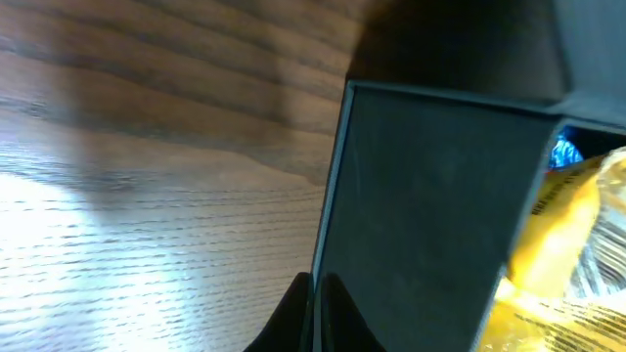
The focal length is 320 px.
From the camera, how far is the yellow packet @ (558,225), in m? About 0.096m.
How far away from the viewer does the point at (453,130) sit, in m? About 0.095m from the camera.
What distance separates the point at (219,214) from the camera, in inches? Approximately 5.0in.
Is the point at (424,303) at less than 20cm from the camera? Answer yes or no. Yes
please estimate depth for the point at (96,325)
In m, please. Roughly 0.116m.
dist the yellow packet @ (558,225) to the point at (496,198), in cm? Around 3.1cm, point to point.
